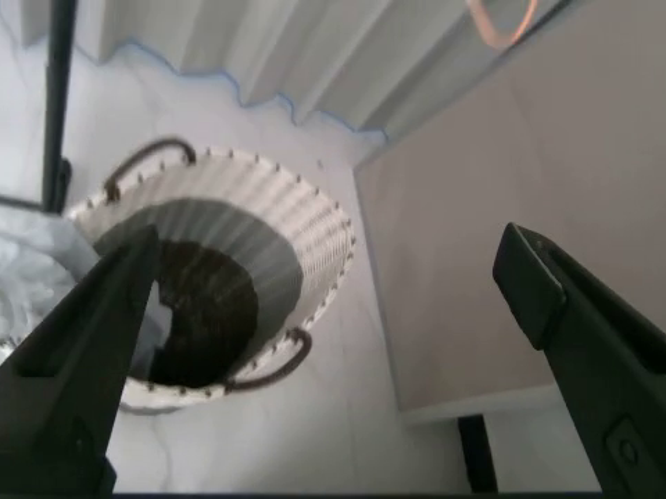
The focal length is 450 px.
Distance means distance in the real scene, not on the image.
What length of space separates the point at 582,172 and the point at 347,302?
66.3 centimetres

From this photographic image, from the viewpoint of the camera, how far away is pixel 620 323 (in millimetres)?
148

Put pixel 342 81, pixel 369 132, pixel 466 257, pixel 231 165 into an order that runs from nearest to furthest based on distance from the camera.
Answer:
pixel 231 165
pixel 466 257
pixel 342 81
pixel 369 132

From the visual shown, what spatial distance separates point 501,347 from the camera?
1.05 metres

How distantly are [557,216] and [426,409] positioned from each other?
0.58 m

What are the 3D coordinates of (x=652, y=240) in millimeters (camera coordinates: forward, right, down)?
(850, 580, -17)

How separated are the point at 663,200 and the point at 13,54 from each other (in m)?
1.46

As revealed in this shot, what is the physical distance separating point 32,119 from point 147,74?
35.7cm

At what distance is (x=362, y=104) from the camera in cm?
150.6

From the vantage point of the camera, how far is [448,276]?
1.19 metres

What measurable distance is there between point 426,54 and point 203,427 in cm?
116.6

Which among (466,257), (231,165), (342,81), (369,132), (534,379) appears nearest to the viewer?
(231,165)

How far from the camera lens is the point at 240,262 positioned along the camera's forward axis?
37.67 inches

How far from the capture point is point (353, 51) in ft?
4.01

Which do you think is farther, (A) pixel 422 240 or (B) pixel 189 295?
(A) pixel 422 240

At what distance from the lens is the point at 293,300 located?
0.85 meters

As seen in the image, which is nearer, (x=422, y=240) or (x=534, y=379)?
(x=534, y=379)

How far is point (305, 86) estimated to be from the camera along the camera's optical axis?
1.38 meters

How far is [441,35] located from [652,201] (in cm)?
70.6

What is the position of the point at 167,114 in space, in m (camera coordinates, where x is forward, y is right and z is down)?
(1.214, -0.466, -0.381)

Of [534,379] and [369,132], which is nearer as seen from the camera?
[534,379]

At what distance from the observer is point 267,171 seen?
73.6 centimetres

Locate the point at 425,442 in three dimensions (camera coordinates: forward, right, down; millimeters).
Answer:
(1274, 258, 546)
